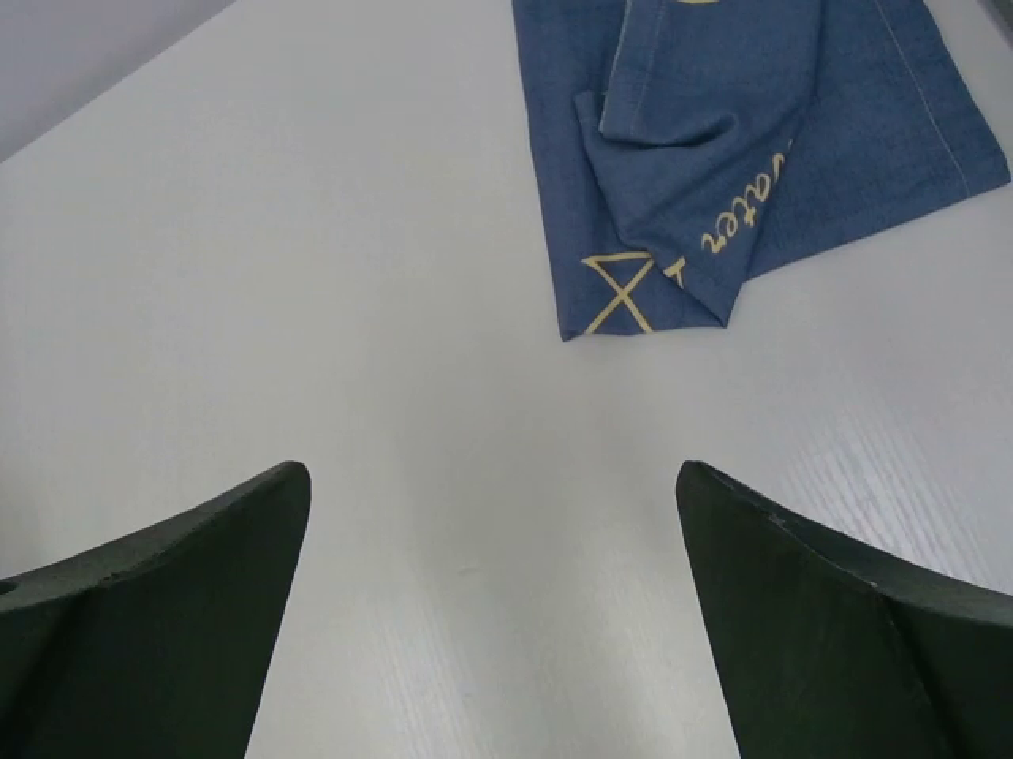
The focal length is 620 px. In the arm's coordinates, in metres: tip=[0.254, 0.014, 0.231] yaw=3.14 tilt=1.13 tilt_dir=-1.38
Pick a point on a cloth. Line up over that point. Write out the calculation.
Cloth: pixel (722, 141)
Spot straight below the gripper: (634, 500)
Error right in the image ≈ 0.061 m
Error up in the image ≈ 0.192 m
Image right, in the arm's axes = (cos(yaw), sin(yaw)) = (cos(3.14), sin(3.14)) = (-1.000, 0.002)
Image up, in the arm's axes = (-sin(yaw), cos(yaw)) = (-0.002, -1.000)
Move = error right * image right + error up * image up = 0.061 * (-1.000, 0.002) + 0.192 * (-0.002, -1.000) = (-0.061, -0.192) m
New position = tip + move = (0.254, 0.014) + (-0.061, -0.192) = (0.193, -0.178) m
Length of the move = sqrt((-0.061)^2 + (-0.192)^2) = 0.201 m
Lined up before the move (within 0.02 m)? 0.201 >= 0.02, so no
